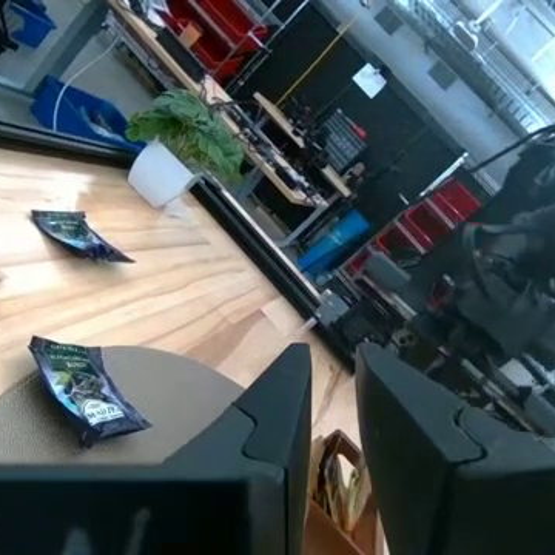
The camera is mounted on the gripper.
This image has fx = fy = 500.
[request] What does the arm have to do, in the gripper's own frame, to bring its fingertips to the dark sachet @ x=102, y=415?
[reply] Shift 0.122 metres left, 0.120 metres down and 0.154 metres forward.
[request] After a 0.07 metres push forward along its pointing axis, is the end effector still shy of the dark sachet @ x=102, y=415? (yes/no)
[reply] yes
